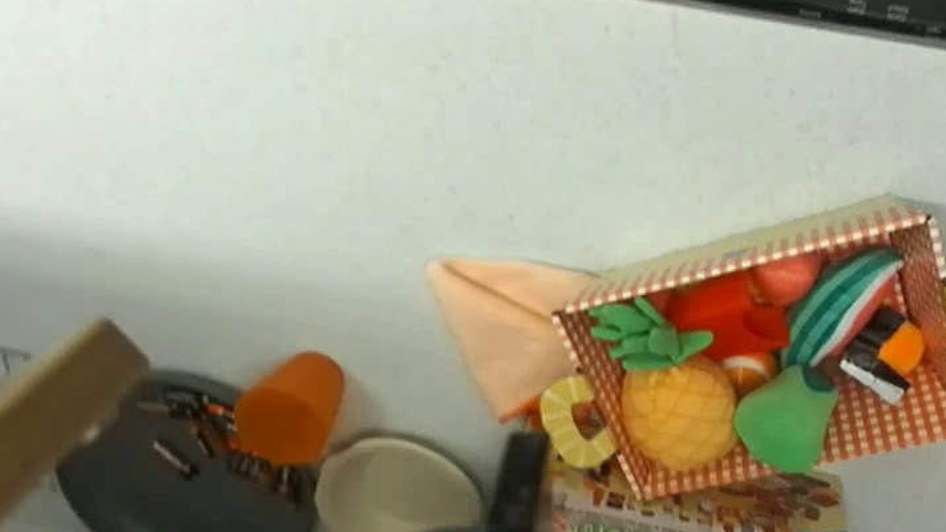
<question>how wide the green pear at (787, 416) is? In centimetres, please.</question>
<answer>7 cm</answer>
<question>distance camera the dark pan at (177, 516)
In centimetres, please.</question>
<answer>96 cm</answer>
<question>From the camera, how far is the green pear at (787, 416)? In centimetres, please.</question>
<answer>70 cm</answer>
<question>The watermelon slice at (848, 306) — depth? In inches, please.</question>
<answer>28 in</answer>
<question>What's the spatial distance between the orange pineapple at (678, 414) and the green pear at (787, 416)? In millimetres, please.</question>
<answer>79 mm</answer>
